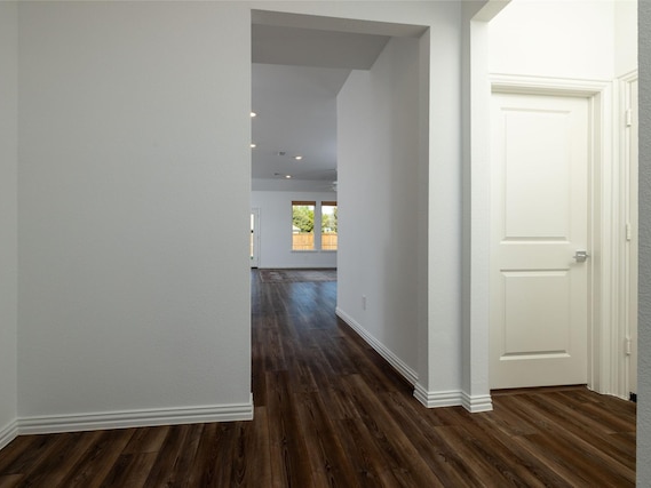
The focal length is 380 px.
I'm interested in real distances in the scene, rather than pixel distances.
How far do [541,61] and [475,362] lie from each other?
6.41ft

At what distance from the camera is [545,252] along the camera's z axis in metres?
2.55

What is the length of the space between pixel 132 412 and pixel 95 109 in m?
1.60

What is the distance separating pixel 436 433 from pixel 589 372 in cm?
138

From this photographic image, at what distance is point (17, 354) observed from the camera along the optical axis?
1.86 meters

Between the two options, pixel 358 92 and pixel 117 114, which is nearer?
pixel 117 114

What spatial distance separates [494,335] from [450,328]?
44cm

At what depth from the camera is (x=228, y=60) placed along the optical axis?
6.68 feet

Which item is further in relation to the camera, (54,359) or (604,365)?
(604,365)

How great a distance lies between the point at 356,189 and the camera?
13.5 feet

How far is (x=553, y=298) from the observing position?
2.57 metres

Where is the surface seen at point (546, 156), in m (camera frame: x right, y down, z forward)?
(1.46, -0.58, 2.53)

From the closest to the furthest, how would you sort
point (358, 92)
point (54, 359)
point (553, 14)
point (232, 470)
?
point (232, 470), point (54, 359), point (553, 14), point (358, 92)

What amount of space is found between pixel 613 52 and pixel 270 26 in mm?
2288

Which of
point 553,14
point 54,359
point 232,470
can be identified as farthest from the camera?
point 553,14

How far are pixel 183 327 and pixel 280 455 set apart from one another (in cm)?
82

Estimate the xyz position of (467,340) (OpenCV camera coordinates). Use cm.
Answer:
(84, 57, 226)

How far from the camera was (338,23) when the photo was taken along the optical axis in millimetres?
2208

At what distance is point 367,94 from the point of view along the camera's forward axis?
3.61 m

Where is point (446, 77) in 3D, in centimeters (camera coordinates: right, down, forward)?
(73, -100, 227)

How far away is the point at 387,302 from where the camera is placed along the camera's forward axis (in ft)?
10.4

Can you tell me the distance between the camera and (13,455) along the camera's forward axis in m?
1.69

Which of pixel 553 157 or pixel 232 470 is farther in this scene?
pixel 553 157
